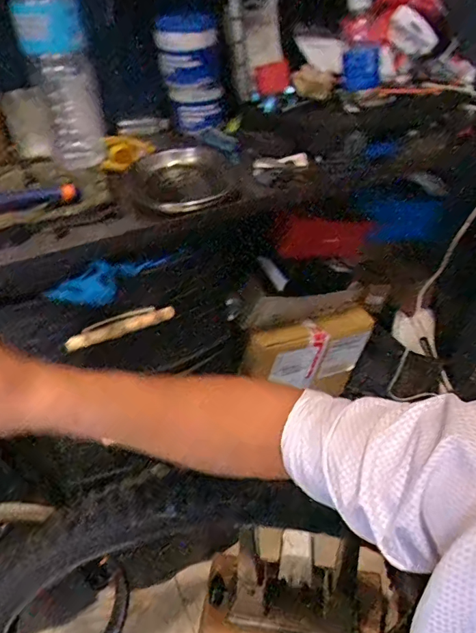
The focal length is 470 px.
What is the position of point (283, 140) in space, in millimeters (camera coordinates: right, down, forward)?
(88, -337, 887)

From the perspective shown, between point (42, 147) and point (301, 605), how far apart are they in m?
0.989

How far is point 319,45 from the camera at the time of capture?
31.97 inches

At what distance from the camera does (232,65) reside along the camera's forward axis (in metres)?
0.817

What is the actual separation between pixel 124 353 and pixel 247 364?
0.826ft

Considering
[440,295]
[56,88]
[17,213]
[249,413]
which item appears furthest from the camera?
[440,295]

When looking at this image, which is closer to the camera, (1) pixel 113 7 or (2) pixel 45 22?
(2) pixel 45 22

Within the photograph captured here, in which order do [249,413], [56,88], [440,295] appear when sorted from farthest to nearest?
1. [440,295]
2. [56,88]
3. [249,413]

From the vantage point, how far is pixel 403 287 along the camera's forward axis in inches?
39.44

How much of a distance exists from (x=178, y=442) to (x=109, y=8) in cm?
73.7

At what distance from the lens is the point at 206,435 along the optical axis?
0.394 m

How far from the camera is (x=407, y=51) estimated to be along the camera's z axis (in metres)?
0.873

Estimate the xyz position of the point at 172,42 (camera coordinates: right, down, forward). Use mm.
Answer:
(-108, -456, 776)

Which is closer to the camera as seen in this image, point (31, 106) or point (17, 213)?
point (17, 213)

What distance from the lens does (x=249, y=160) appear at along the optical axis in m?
0.767

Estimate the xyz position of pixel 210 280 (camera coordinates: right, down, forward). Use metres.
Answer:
(-0.051, -0.068, 0.871)

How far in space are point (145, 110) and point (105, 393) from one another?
0.694m

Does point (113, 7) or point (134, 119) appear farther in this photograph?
point (134, 119)

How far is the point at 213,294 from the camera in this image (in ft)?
2.904

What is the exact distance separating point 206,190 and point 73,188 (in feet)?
0.681

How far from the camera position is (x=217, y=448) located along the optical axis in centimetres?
40.1

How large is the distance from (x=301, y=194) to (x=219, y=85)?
248 millimetres

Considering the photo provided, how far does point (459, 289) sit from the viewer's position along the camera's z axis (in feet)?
3.013
